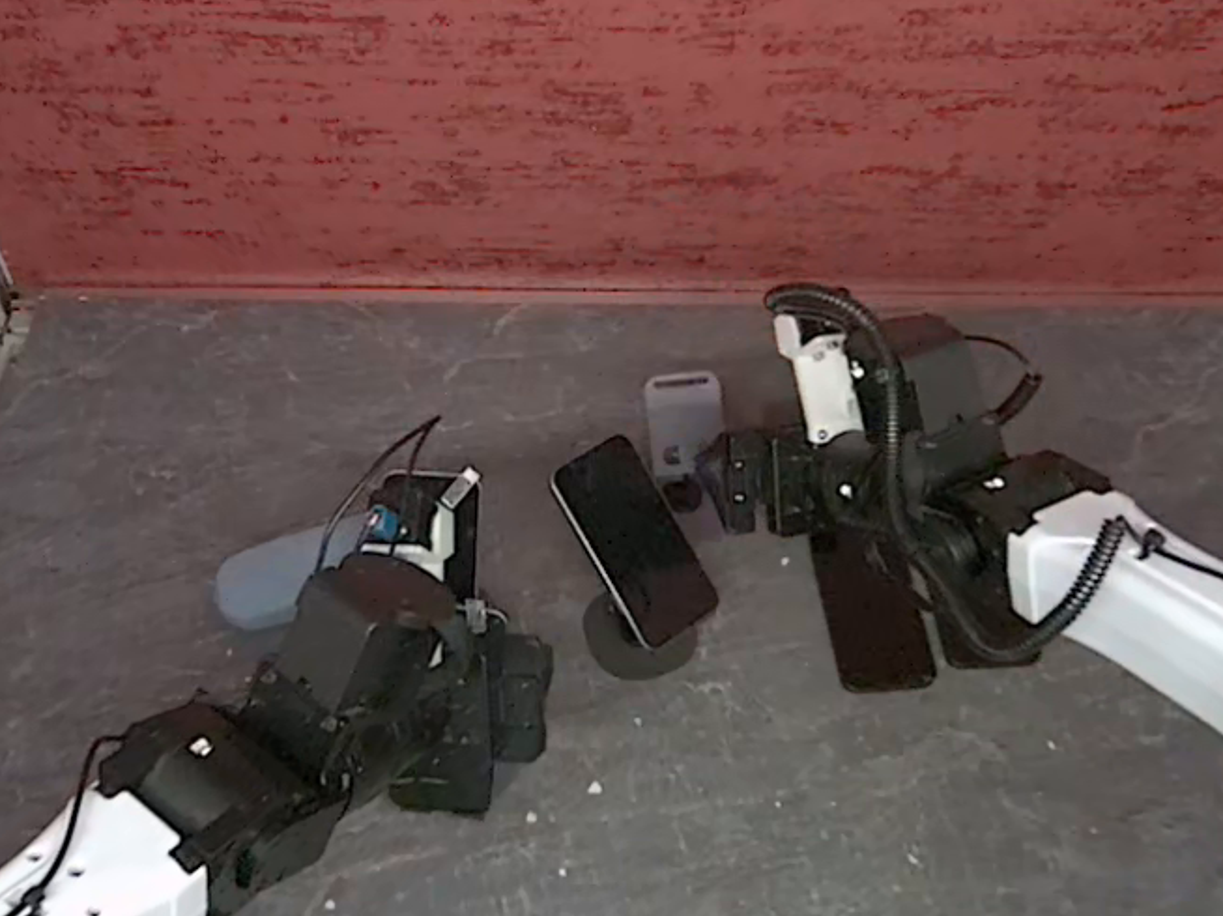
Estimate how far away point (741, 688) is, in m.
0.99
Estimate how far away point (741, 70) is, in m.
1.07
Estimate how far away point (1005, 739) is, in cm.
96.3
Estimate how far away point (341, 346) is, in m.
1.21
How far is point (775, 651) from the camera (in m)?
1.01
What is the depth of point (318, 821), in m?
0.58
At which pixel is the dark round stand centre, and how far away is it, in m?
(618, 647), 0.971 m
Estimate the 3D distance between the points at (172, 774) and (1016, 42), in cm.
83.3
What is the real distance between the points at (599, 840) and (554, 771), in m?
0.06
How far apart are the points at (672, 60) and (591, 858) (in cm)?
59.7
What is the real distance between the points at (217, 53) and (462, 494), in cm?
41.4
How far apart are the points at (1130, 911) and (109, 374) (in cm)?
90.5
